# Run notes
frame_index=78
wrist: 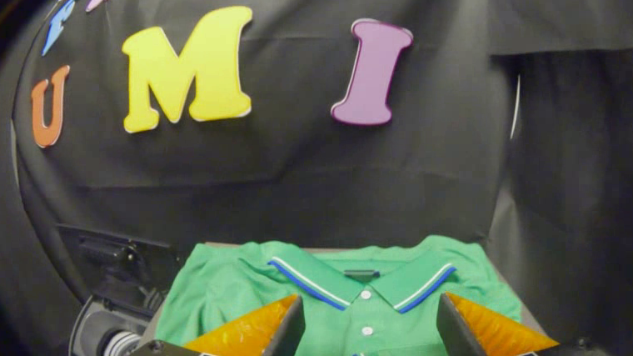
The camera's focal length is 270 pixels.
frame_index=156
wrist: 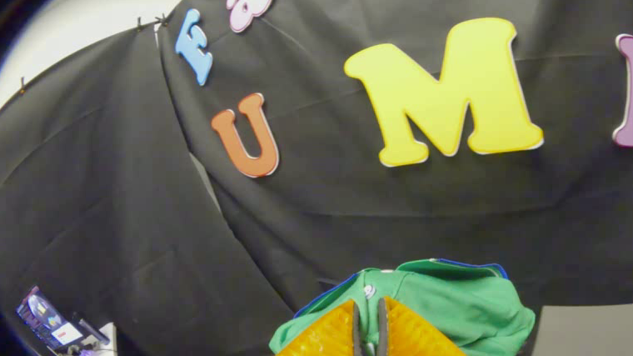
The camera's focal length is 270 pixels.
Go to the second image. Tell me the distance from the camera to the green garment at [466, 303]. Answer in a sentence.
It's roughly 9.9 cm from the lens.
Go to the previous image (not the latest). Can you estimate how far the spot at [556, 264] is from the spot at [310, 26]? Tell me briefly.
80.8 cm or so.
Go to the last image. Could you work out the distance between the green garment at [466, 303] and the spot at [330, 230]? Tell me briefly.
Close to 79.0 cm.
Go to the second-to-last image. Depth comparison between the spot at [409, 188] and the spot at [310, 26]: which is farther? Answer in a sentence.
The spot at [409, 188] is further.
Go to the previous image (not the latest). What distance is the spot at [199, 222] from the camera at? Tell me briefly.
69.5 cm.
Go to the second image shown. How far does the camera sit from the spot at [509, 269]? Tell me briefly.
Looks like 56.1 cm.
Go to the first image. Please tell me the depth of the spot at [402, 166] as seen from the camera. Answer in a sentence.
It's roughly 61.8 cm from the lens.
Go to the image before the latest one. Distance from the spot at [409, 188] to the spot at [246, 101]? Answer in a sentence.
I get 45.6 cm.
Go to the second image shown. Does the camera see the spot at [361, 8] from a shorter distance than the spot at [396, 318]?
no
